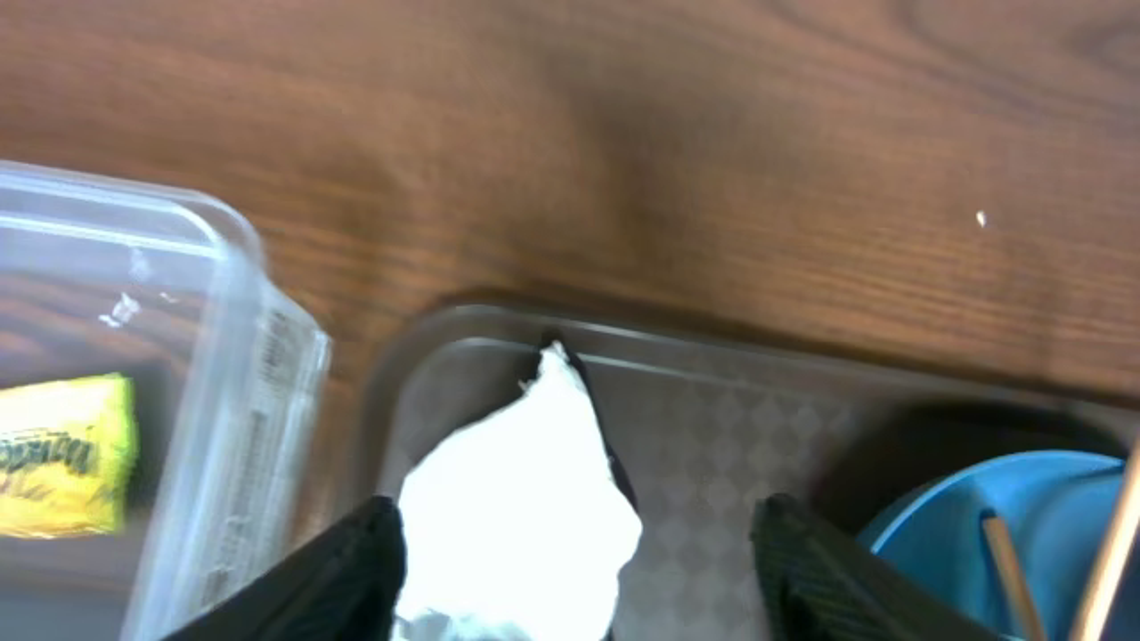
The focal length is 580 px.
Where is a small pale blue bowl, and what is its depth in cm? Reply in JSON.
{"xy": [1051, 490], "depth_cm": 22.7}
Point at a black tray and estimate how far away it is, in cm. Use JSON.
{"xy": [741, 421], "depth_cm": 24.7}
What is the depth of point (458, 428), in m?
0.23
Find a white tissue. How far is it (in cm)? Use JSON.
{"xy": [521, 517], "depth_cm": 20.1}
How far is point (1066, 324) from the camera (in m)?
0.27
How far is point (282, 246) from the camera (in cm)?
24.7
